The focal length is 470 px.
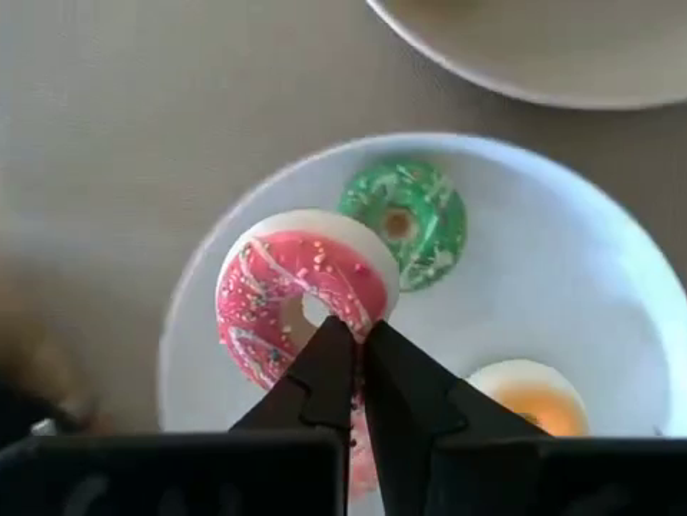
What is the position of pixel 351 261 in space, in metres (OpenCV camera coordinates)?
(0.002, 0.001, 0.102)

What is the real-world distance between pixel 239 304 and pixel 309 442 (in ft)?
0.258

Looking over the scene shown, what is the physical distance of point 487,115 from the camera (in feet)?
0.583

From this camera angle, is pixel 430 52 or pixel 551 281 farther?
pixel 551 281

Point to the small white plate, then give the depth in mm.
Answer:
(606, 287), 174 mm

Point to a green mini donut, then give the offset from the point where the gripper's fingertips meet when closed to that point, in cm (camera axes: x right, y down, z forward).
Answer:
(402, 217), offset (1.6, -3.5, 5.7)

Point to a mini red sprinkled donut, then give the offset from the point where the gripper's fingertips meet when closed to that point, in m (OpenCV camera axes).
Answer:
(289, 293), offset (-0.018, -0.012, -0.003)

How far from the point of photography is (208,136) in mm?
189

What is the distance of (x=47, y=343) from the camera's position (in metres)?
0.208

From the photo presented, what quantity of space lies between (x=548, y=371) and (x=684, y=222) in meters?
0.074

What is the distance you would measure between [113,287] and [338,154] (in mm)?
118

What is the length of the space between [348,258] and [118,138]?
142 mm

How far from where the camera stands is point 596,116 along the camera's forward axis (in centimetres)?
17.4

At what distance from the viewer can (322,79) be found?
181 mm

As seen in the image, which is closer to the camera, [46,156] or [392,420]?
[392,420]

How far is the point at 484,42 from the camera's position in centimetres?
16.2

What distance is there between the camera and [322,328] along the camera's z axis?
0.319 ft

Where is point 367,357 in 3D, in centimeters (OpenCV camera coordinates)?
(0.4, 1.9, 9.0)

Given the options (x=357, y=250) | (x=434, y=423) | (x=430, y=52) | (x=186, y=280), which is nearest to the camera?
(x=434, y=423)

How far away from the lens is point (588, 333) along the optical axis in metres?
0.180
